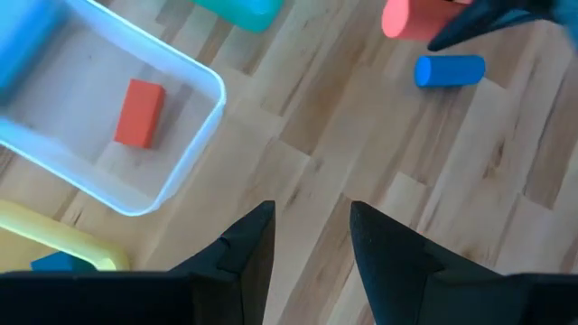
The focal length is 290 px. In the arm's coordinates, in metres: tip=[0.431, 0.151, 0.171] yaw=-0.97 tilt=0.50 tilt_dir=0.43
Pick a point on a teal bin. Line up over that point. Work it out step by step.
Teal bin: pixel (246, 14)
Where the gripper would land: (286, 210)
Gap right in the image ≈ -0.040 m
Gap up in the image ≈ 0.179 m
Image right, in the arm's axes = (cos(yaw), sin(yaw)) = (cos(-0.97), sin(-0.97)) = (0.565, -0.825)
Image up, in the arm's axes = (-sin(yaw), cos(yaw)) = (0.825, 0.565)
Move = gap right * image right + gap up * image up = -0.040 * (0.565, -0.825) + 0.179 * (0.825, 0.565) = (0.125, 0.134) m
Goal = tip + move = (0.431, 0.151) + (0.125, 0.134) = (0.556, 0.285) m
Distance to move = sqrt(0.125^2 + 0.134^2) = 0.183 m
Lined up before moving (within 0.02 m)? 0.183 >= 0.02, so no
